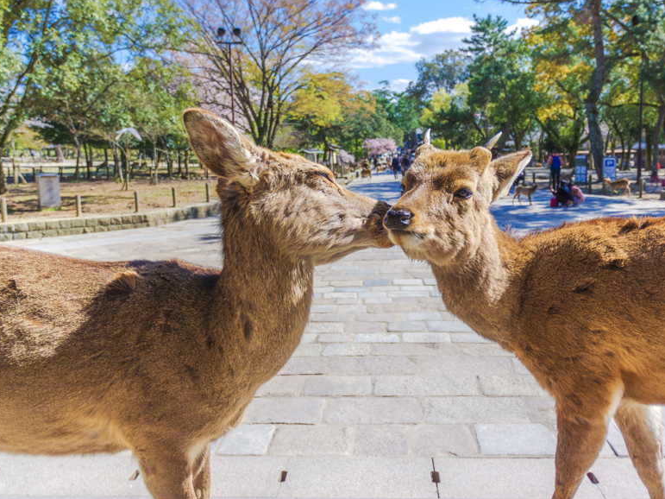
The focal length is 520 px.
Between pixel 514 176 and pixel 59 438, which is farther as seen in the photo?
pixel 514 176

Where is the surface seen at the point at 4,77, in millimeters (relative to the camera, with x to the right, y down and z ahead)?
(-8734, -4609, 14253)

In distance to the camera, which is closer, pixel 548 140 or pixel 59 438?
pixel 59 438

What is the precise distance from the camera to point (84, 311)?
2260mm

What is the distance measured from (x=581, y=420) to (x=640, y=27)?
90.5ft

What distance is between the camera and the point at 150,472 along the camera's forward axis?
2.18 meters

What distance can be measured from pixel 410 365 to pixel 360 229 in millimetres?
3080

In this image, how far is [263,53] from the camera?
24.9m

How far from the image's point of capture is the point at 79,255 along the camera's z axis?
11.9 m

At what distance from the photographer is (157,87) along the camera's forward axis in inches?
787

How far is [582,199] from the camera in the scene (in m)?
18.8

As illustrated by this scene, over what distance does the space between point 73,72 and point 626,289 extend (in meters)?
17.5

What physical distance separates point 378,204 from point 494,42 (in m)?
53.4

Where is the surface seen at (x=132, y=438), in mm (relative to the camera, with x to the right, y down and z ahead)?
(-813, 768, 2192)

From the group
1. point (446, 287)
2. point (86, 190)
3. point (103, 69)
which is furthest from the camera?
point (86, 190)

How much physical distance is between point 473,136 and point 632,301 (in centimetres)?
6037

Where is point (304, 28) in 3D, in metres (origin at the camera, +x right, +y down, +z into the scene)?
(-1.31, -10.31, 24.03)

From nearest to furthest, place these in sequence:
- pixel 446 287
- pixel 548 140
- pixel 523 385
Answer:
pixel 446 287, pixel 523 385, pixel 548 140

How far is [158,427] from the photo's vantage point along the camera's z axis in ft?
7.06

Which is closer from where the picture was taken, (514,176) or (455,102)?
(514,176)

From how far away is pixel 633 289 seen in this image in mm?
2245

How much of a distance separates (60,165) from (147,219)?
1300 inches

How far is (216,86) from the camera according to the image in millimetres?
28484
